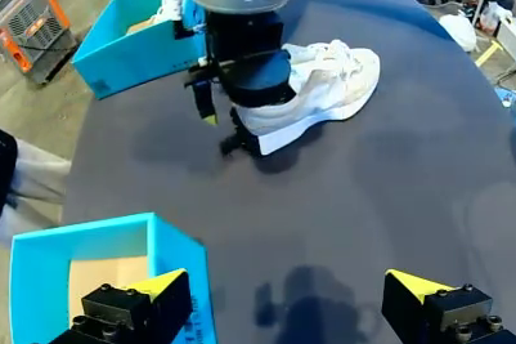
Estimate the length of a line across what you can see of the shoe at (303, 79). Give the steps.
True size: about 13.8 cm
Opposite edges: (288, 44), (323, 122)
Apparent size = sqrt((323 - 288)^2 + (122 - 44)^2) = 85 px
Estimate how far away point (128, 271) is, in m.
0.354
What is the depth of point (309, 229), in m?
0.374
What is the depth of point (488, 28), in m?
1.750
